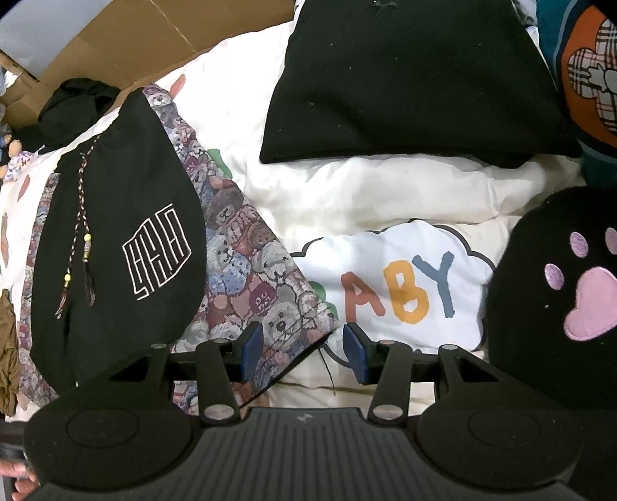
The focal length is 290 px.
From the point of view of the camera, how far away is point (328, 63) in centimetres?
20.1

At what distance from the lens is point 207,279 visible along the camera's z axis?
0.773ft

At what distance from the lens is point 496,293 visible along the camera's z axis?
6.72 inches

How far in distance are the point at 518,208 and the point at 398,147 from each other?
11.2cm

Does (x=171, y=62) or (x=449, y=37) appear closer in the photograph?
(x=449, y=37)

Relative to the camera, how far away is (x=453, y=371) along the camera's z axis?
7.2 cm

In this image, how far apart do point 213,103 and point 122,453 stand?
1.262ft

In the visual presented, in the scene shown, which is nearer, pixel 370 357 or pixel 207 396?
pixel 207 396

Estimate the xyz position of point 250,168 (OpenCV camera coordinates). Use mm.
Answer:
(-53, -87, 257)

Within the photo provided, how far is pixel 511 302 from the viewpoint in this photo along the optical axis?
0.16 metres

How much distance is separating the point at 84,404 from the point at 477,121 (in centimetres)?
25.4

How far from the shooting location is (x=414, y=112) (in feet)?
0.59

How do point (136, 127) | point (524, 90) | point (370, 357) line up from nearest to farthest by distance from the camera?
1. point (370, 357)
2. point (524, 90)
3. point (136, 127)

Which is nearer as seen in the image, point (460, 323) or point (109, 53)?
point (460, 323)

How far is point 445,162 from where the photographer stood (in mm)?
195

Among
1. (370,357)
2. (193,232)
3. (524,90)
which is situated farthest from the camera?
(193,232)

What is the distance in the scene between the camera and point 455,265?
0.19 metres

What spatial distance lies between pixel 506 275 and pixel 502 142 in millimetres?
99

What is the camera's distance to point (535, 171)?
0.17 meters

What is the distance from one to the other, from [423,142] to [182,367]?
20.8cm

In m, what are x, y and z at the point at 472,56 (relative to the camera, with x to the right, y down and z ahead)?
(0.128, -0.158, 0.151)

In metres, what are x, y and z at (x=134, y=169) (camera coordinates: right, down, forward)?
(-0.219, -0.116, 0.303)

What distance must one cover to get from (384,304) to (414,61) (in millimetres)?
190
